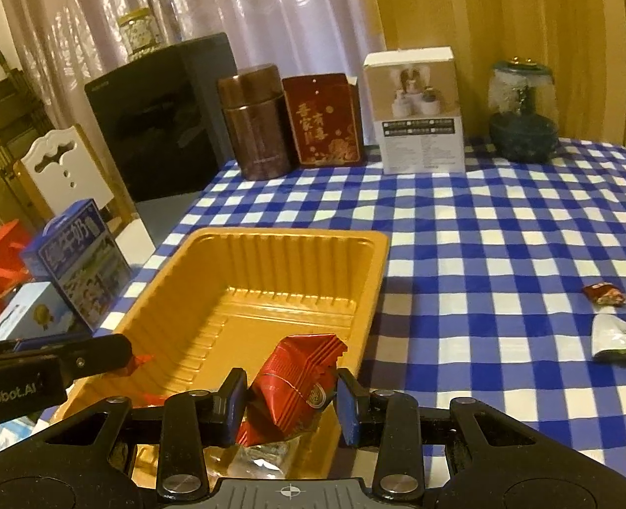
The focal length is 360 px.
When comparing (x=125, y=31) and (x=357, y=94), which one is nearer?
(x=357, y=94)

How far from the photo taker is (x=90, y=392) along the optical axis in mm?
246

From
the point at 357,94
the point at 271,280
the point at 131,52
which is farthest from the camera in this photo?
the point at 131,52

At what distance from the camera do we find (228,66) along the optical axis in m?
0.921

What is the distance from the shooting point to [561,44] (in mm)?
484

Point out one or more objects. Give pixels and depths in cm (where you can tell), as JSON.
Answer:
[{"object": "brown canister", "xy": [256, 122], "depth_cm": 59.8}, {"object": "red box", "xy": [325, 118], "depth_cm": 58.4}, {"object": "glass jar", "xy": [523, 110]}, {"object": "white box", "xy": [418, 110], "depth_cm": 50.6}, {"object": "small red-brown candy", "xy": [604, 294], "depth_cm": 28.1}, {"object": "red snack packet", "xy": [295, 385], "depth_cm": 11.9}]

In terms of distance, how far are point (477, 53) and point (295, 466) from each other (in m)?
0.674

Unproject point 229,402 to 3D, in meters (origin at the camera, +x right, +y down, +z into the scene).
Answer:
(-0.024, 0.042, 0.098)

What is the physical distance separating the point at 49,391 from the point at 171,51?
32.01 inches

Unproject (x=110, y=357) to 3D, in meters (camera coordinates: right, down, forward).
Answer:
(-0.101, 0.050, 0.161)

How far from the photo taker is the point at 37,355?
112 millimetres

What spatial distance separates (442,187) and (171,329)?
0.412 metres

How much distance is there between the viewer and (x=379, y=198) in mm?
526

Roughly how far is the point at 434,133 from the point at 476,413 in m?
0.516

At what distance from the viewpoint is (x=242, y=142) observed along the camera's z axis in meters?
0.624

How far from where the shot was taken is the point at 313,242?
36.2 cm

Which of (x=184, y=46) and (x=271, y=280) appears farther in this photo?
(x=184, y=46)

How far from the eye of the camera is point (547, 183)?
0.480 meters
